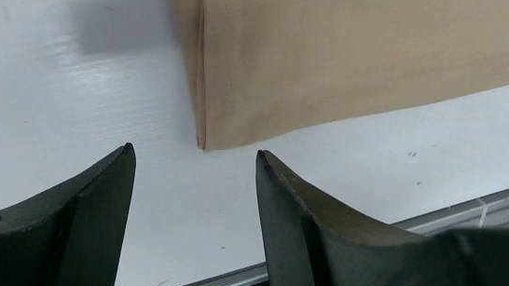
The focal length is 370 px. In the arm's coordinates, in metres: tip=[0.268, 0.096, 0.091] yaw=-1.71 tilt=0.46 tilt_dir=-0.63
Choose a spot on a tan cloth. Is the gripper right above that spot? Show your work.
Tan cloth: pixel (332, 3)
Going straight down, the gripper lands at: (168, 78)
Gap right in the image: about 0.104 m
Gap up in the image: about 0.042 m
Image right, in the arm's axes = (cos(yaw), sin(yaw)) = (cos(-1.71), sin(-1.71)) = (-0.139, -0.990)
Image up, in the arm's axes = (-sin(yaw), cos(yaw)) = (0.990, -0.139)
Move = gap right * image right + gap up * image up = 0.104 * (-0.139, -0.990) + 0.042 * (0.990, -0.139) = (0.027, -0.109) m
Target = tip + move = (0.268, 0.096) + (0.027, -0.109) = (0.295, -0.013) m
Distance to move = sqrt(0.027^2 + (-0.109)^2) = 0.112 m
Lined up (within 0.02 m)? 0.112 >= 0.02, so no
